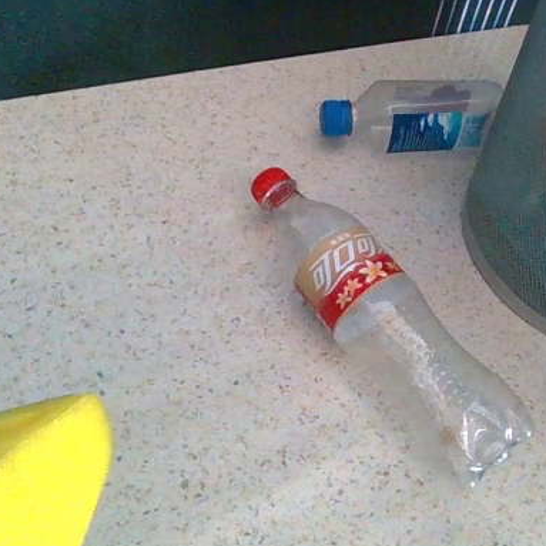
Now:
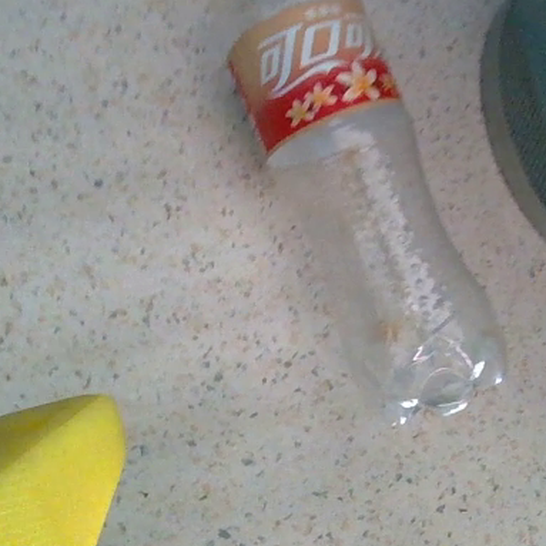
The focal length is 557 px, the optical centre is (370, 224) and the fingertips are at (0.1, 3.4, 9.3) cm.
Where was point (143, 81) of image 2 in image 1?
[248, 314]
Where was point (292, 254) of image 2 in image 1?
[368, 396]
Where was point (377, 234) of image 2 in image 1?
[420, 366]
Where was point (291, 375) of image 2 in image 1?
[391, 481]
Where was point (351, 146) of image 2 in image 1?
[384, 313]
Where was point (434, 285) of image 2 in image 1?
[470, 390]
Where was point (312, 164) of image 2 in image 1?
[364, 333]
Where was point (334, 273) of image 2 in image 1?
[400, 401]
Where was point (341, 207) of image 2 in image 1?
[391, 355]
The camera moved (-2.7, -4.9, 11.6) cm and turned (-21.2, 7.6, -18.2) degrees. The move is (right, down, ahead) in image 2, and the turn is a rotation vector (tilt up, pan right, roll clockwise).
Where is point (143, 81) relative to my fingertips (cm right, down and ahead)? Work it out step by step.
In image 1: (248, 314)
Lens distortion: small
Corrected for the turn = (248, 314) rotated by (21.2, -7.6, 18.2) degrees = (175, 50)
Disparity in x = 175 - 143 = 32 px
Pixels from centre = 175 - 370 = -195 px
Depth = (focal length * move right - pixels from centre * move ahead) / disparity = (557 * (-2.7) - (-195) * 11.6) / 32 = (-1503.9 - (-2262)) / 32 = 758.1 / 32 = 23.7 cm
Right of the camera = (x - centre x) * depth / focal length = (143 - 370) * 23.7 / 557 = -9.7 cm
Down from the camera = (y - centre y) * depth / focal length = (81 - 224) * 23.7 / 557 = -6.1 cm
From the fingertips = (right, down, depth) - fingertips = (-9.7, -6.1, 23.7) - (0.1, 3.4, 9.3) = (-9.8, -9.5, 14.4) cm
If I closed now, would that point be between the fingertips? no
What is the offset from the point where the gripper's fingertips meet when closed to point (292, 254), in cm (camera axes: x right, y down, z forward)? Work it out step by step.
In image 1: (368, 396)
Lens distortion: small
Corrected for the turn = (368, 396) rotated by (21.2, -7.6, 18.2) degrees = (275, 168)
Disparity in y = 168 - 254 = -86 px
Pixels from centre = 168 - 224 = -56 px
Depth = (focal length * move down - pixels from centre * move ahead) / disparity = (557 * (-4.9) - (-56) * 11.6) / (-86) = (-2729.3 - (-649.6)) / (-86) = -2079.7 / (-86) = 24.2 cm
Right of the camera = (x - centre x) * depth / focal length = (292 - 370) * 24.2 / 557 = -3.4 cm
Down from the camera = (y - centre y) * depth / focal length = (254 - 224) * 24.2 / 557 = 1.3 cm
From the fingertips = (right, down, depth) - fingertips = (-3.4, 1.3, 24.2) - (0.1, 3.4, 9.3) = (-3.5, -2.1, 14.9) cm
If I closed now, would that point be between the fingertips? no
